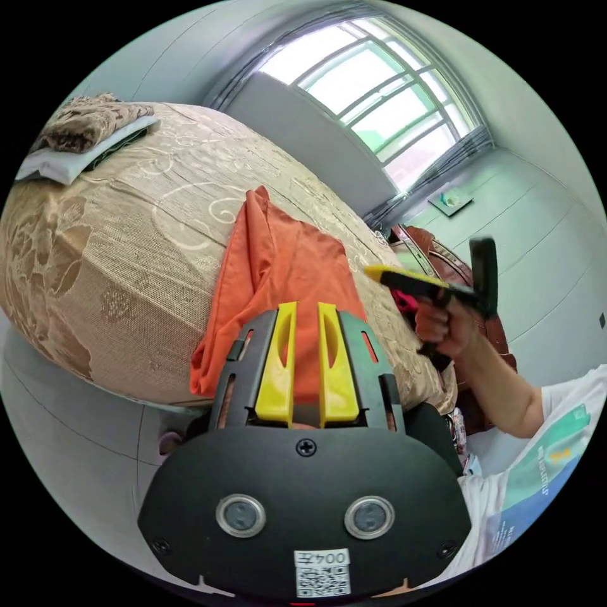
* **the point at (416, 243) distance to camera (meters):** 2.03
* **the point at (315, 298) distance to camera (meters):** 0.35
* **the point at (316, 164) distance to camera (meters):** 2.02
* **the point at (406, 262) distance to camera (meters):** 1.99
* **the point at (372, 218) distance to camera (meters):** 2.60
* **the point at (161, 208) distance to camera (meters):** 0.19
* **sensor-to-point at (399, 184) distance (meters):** 2.32
